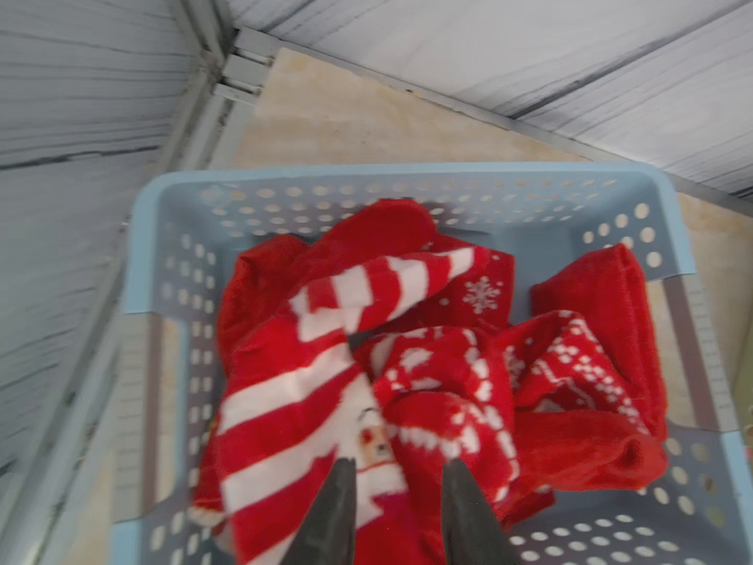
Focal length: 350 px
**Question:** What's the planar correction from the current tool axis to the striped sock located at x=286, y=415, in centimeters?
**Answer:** left 4.9; down 4.7

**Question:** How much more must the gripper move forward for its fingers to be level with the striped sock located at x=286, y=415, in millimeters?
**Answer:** 59

